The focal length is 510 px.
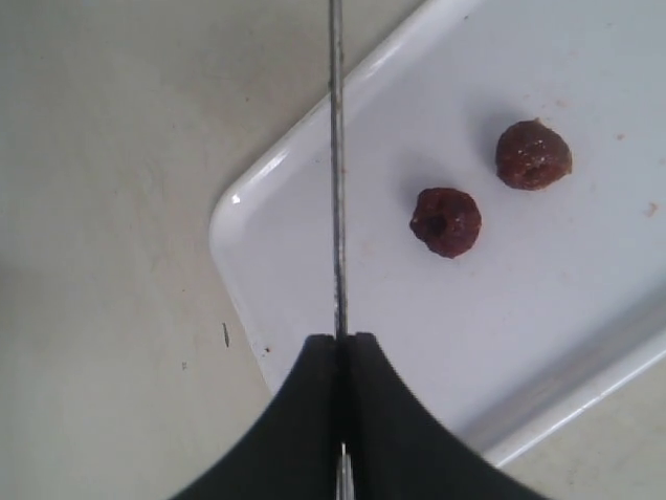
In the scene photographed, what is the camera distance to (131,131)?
0.389m

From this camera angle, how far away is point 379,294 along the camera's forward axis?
0.241 meters

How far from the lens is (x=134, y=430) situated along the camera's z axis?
29.8 cm

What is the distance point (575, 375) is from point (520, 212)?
68mm

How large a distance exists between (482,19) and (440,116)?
2.14 inches

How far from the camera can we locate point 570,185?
211mm

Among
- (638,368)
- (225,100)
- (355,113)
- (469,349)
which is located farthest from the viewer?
(225,100)

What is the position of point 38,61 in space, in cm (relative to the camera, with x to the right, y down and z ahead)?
(-29.3, -18.7, 51.0)

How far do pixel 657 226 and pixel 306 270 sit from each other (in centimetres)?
15.4

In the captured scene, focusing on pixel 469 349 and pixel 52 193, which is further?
pixel 52 193

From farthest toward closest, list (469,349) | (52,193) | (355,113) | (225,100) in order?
(52,193)
(225,100)
(355,113)
(469,349)

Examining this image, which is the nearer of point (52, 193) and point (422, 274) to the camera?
point (422, 274)

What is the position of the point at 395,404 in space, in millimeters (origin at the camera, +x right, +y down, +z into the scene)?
(10, 25, 86)

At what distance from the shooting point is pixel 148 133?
1.239 ft

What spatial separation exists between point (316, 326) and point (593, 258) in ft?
0.410

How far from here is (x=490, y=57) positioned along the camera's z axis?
0.811ft

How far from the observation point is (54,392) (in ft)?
1.132

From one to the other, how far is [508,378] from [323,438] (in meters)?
0.145

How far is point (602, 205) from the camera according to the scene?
0.203 metres

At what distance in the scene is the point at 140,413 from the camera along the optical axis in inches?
11.78

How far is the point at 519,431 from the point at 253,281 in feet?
0.496

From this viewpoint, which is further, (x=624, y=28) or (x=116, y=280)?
(x=116, y=280)

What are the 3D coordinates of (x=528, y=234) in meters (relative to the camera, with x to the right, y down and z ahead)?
(0.081, -0.007, 0.214)
